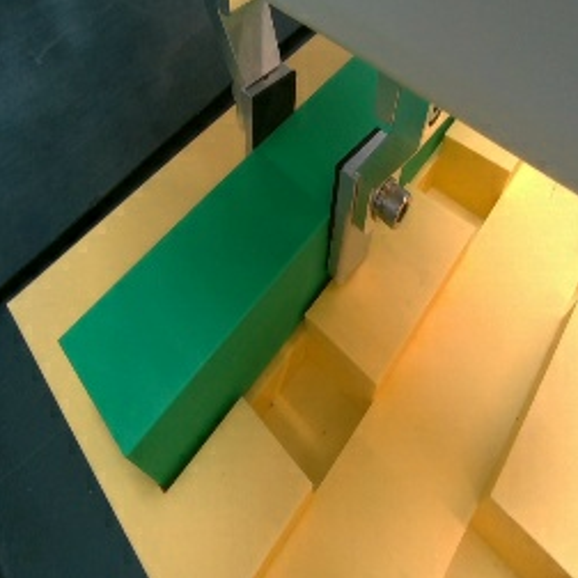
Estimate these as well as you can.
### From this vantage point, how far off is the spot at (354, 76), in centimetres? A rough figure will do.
approximately 16 centimetres

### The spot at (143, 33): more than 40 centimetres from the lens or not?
no

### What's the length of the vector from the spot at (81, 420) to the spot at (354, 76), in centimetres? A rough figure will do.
approximately 15 centimetres

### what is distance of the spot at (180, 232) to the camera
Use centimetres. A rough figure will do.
approximately 12 centimetres

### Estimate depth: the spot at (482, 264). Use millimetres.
approximately 153 millimetres

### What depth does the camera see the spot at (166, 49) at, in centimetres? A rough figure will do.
approximately 26 centimetres

